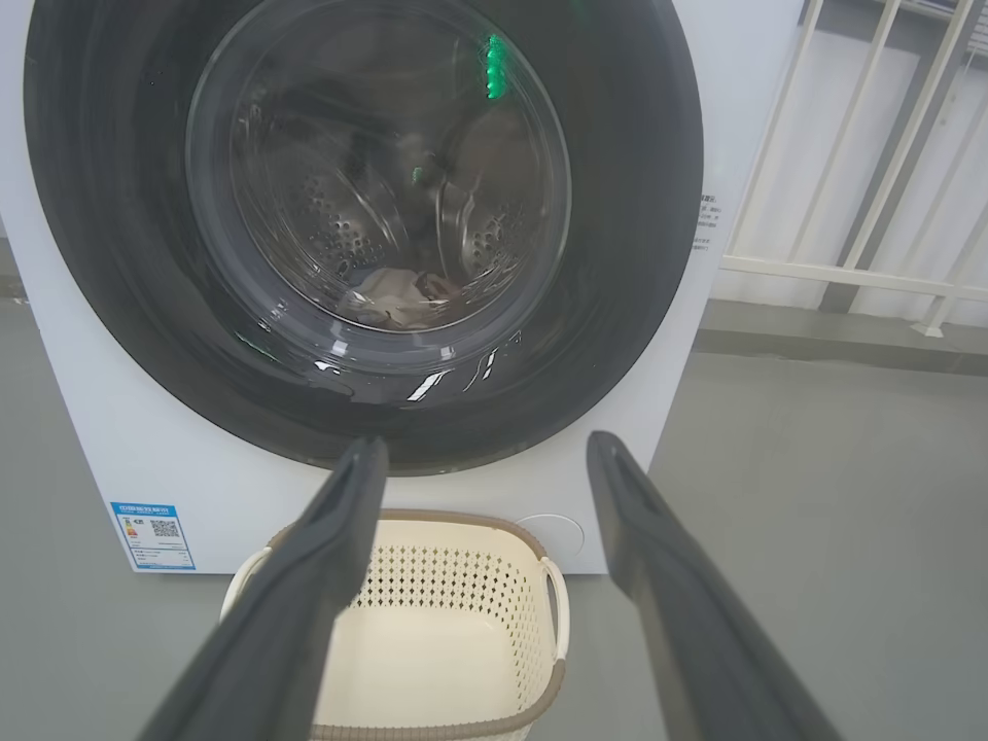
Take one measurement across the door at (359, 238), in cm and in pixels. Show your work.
True size ≈ 42.9 cm
Edges: (56, 238), (692, 238)
Apparent size = 692 - 56 = 636 px
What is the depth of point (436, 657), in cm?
53.2
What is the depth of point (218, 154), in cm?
36.4
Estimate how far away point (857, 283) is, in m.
1.388
